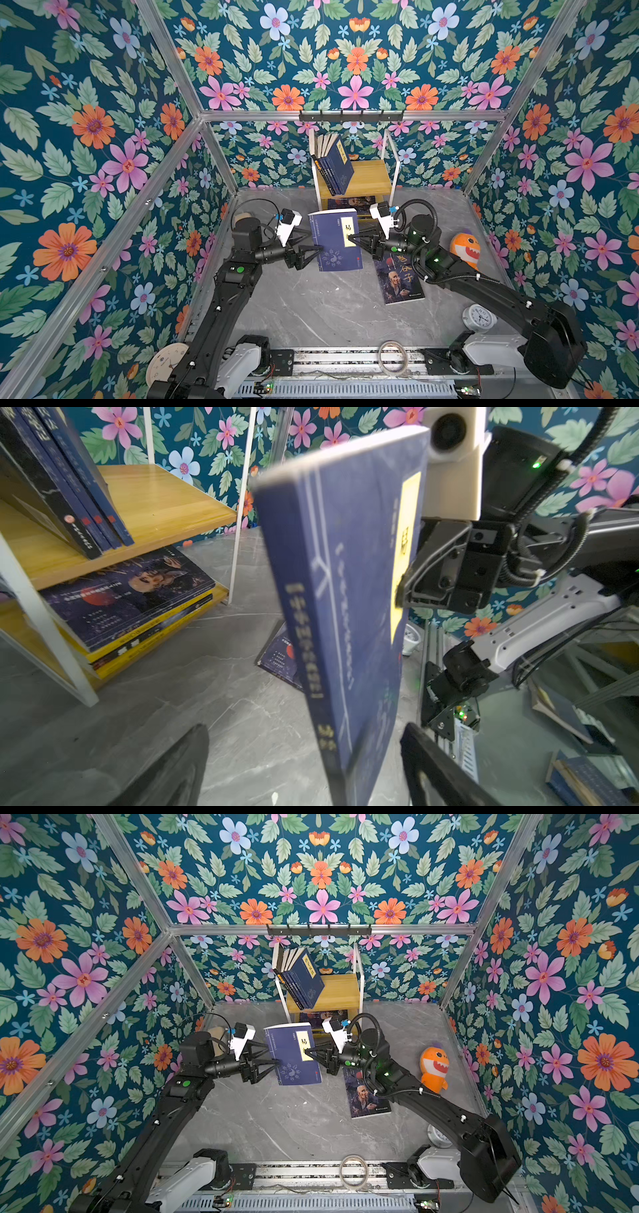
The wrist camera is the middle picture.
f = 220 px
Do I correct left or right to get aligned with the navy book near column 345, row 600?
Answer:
right
